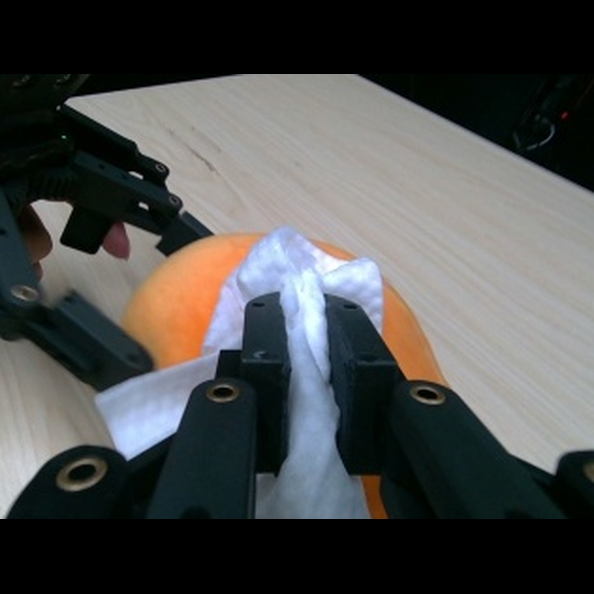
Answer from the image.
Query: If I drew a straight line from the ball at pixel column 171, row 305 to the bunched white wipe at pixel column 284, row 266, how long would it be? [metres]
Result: 0.038
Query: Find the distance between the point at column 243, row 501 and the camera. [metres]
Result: 0.047
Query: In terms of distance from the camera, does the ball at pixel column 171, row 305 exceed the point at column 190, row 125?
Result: No.
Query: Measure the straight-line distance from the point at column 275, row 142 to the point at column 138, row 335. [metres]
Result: 0.354
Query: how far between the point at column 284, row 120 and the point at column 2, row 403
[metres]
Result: 0.406
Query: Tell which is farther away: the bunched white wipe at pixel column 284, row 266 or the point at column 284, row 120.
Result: point at column 284, row 120
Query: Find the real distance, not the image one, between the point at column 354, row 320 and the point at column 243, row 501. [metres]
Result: 0.050
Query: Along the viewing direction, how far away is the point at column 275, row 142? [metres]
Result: 0.430
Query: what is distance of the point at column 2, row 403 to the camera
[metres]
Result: 0.190
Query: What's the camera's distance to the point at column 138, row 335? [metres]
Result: 0.123
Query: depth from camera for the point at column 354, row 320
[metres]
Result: 0.089
